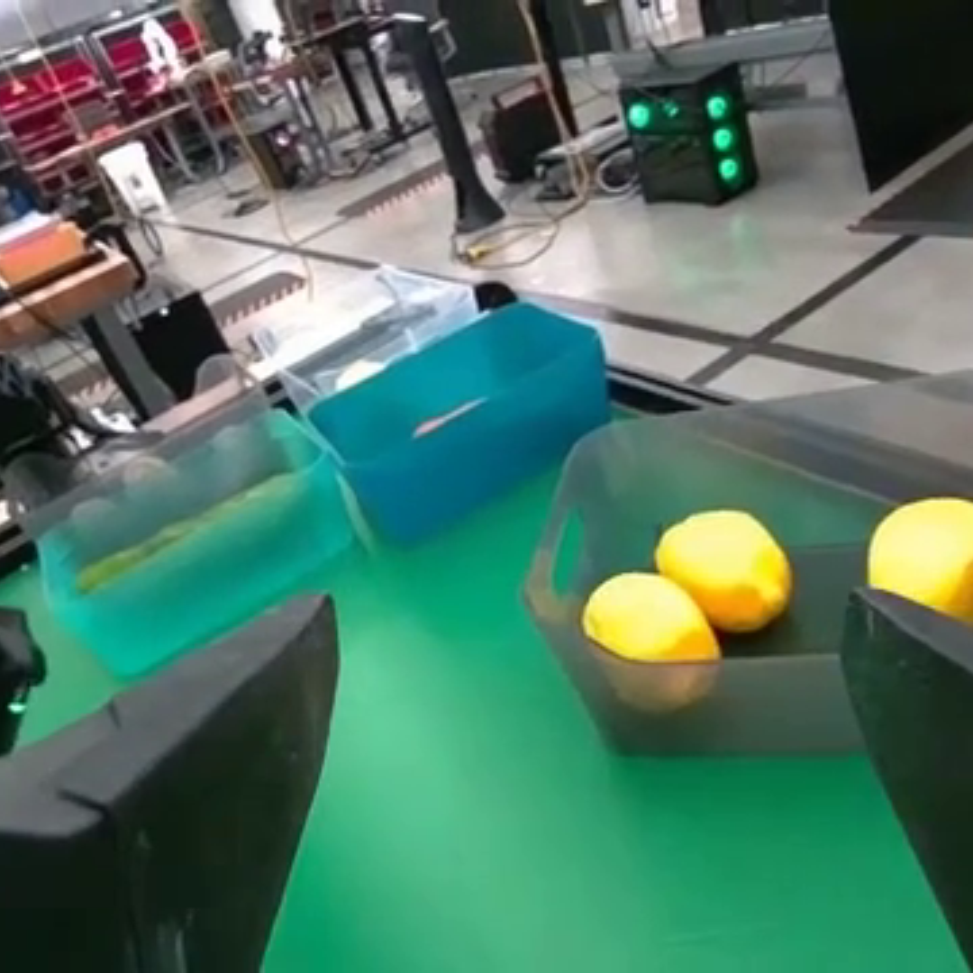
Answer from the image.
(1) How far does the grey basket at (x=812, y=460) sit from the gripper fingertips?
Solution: 14.4 inches.
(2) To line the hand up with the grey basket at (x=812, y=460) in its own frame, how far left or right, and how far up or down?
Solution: 5.6 inches right, 3.4 inches down.
